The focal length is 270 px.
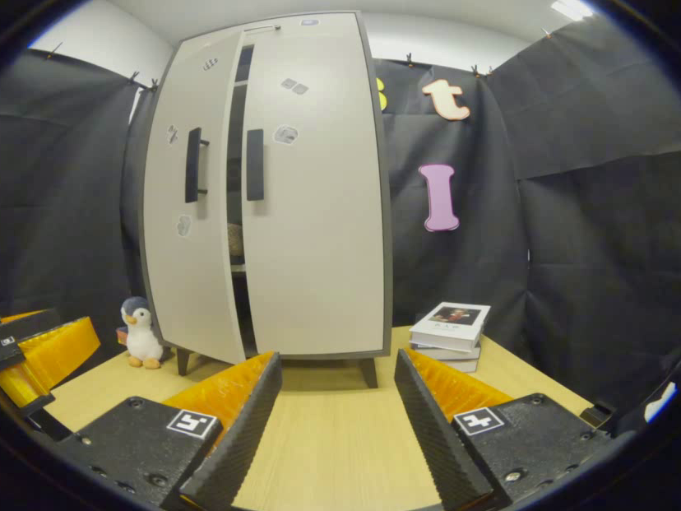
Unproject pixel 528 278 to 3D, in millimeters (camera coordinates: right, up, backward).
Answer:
(865, -125, -987)

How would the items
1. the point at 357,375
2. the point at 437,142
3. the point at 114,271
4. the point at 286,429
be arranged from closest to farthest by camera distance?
1. the point at 286,429
2. the point at 357,375
3. the point at 114,271
4. the point at 437,142

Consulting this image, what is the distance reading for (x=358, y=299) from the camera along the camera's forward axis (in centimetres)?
47.6

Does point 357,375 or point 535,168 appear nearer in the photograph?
point 357,375

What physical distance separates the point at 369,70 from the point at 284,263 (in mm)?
479

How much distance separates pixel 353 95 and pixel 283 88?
13.6 centimetres

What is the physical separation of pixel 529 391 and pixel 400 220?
793mm

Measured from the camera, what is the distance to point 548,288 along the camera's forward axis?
2.866 feet

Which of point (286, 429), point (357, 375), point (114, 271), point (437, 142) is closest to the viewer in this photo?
point (286, 429)

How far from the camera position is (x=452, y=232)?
1003 millimetres

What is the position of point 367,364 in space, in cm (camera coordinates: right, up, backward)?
(5.7, -25.6, -50.7)

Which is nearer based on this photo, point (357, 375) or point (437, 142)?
point (357, 375)

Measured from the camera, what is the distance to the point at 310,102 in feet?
1.35

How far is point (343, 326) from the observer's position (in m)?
0.48

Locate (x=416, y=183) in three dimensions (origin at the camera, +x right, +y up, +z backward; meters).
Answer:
(0.300, 0.319, -0.972)

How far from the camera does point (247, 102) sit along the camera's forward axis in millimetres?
396

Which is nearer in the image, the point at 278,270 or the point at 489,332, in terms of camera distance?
the point at 278,270

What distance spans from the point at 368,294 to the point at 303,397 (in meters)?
0.28

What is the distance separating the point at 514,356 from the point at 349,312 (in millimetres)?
481

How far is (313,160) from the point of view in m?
0.43

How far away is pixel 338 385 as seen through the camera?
510 mm

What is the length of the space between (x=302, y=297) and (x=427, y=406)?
15.28 inches

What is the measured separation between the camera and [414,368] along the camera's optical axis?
12.1 cm
